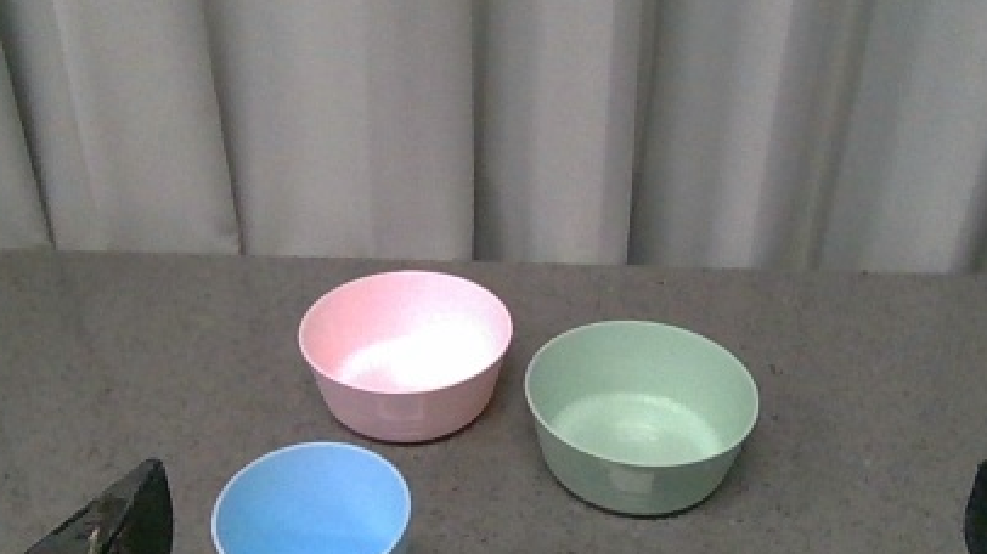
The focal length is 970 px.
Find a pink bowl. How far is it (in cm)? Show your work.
Location: (407, 343)
Edge pixels: (305, 355), (504, 355)
Span in the image = 504 - 305 = 199 px
Physical span ≈ 11.3 cm
Distance = focal length × physical span / span in the image = 970 × 11.3 / 199 = 55.1 cm
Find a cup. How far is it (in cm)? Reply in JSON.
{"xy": [309, 526], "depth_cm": 41.4}
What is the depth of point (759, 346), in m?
0.615
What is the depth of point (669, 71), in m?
0.663
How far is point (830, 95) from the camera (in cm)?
66.9
